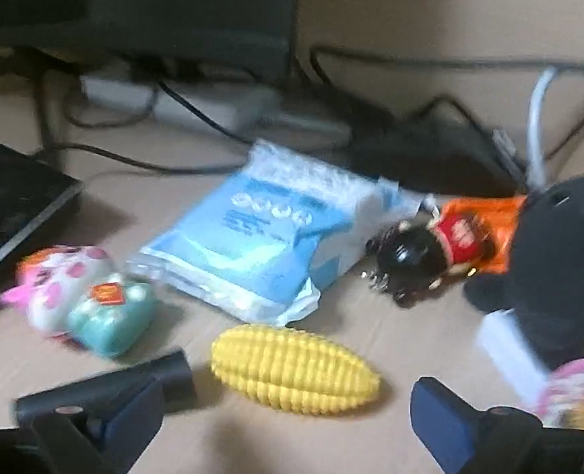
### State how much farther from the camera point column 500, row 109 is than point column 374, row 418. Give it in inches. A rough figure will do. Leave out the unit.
6

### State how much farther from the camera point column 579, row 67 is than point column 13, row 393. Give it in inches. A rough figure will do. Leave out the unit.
2

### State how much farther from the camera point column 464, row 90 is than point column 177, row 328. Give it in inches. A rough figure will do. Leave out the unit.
4

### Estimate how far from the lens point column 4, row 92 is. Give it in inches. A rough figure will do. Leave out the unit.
17

